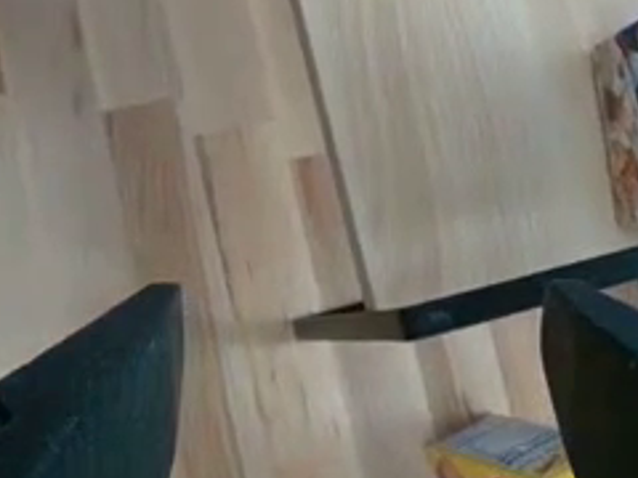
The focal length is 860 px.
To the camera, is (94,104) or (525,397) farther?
(525,397)

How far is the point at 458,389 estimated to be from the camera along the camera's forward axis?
1.543 ft

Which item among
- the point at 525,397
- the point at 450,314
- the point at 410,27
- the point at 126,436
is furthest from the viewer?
the point at 525,397

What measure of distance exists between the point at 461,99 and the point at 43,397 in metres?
0.271

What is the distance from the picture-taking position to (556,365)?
0.340 ft

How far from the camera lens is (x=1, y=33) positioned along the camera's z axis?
43.1 cm

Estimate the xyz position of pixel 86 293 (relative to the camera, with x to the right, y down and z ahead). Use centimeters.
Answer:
(-11.6, 2.7, 42.9)

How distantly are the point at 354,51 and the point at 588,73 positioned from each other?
0.096 meters

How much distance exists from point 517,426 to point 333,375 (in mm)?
95

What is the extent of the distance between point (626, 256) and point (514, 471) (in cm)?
11.7

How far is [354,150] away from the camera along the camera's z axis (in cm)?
31.4

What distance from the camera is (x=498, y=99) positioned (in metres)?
0.330

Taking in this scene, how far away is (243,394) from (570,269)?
0.672 ft

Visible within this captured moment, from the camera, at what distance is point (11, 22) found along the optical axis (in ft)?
1.419

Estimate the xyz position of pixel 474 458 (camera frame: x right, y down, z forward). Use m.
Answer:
(0.071, 0.099, 0.407)

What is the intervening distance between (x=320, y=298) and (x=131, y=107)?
0.140 m

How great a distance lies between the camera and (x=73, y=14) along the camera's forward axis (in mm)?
440

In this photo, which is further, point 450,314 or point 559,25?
point 559,25

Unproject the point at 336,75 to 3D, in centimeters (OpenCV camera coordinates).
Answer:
(0.6, -6.1, 31.6)

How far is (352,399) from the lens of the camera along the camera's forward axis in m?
0.456

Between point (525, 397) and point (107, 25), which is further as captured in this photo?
point (525, 397)

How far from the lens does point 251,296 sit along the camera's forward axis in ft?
1.472

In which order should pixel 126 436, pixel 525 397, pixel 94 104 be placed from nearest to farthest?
1. pixel 126 436
2. pixel 94 104
3. pixel 525 397
